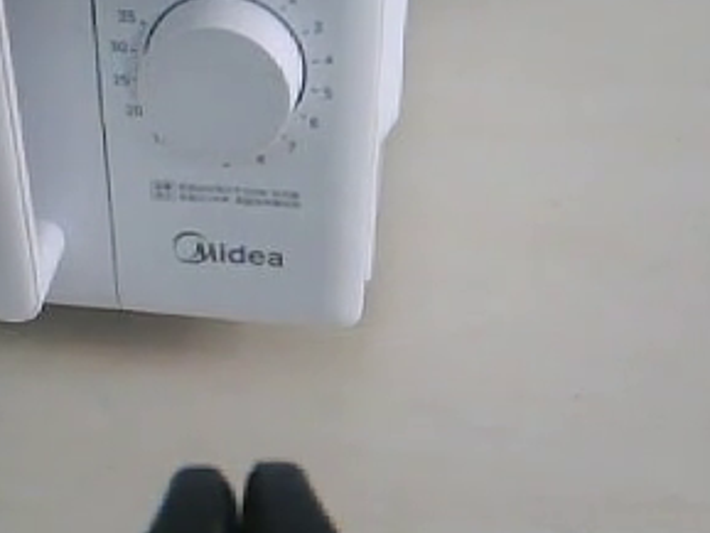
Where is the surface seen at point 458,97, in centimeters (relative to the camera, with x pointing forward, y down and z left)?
(56.2, -7.8, -4.7)

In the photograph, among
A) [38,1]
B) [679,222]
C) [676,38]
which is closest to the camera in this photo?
[38,1]

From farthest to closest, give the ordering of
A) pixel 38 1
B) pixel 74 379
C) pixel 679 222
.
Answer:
1. pixel 679 222
2. pixel 74 379
3. pixel 38 1

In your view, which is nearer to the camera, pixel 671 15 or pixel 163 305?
pixel 163 305

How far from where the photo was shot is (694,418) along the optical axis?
392 mm

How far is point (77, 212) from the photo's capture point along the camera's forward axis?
36.7 centimetres

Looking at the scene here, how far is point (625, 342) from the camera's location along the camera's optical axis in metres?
0.421

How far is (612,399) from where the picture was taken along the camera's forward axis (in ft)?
1.305

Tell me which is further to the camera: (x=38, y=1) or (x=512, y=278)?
(x=512, y=278)

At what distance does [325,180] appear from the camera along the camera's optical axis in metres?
0.358

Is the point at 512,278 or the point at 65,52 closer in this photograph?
the point at 65,52

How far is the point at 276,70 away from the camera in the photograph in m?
0.324

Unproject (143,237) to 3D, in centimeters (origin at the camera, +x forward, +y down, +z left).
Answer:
(37.5, -0.9, 6.6)

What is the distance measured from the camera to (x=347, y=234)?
0.371 m

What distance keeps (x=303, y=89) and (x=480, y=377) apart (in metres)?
0.120

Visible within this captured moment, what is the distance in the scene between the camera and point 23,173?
33.6 centimetres

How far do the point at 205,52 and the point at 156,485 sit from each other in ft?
0.425

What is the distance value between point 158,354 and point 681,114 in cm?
27.4

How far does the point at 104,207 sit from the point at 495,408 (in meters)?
0.139

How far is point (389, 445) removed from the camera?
0.376 m

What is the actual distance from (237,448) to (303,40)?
0.417 feet

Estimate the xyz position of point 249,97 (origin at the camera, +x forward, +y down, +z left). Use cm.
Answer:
(33.0, -4.7, 2.9)

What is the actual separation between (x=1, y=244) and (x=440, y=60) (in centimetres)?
30.4
